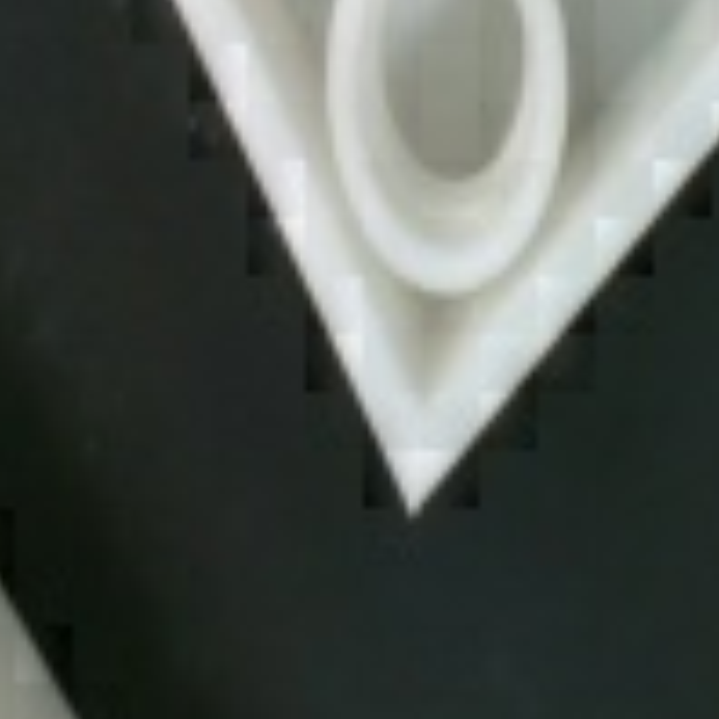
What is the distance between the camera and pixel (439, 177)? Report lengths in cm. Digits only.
17.2

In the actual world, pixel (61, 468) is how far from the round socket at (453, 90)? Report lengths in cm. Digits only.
7.4

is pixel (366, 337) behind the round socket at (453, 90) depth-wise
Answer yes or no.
no

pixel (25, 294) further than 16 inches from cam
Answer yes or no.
no

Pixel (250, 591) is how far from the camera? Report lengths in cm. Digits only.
19.9

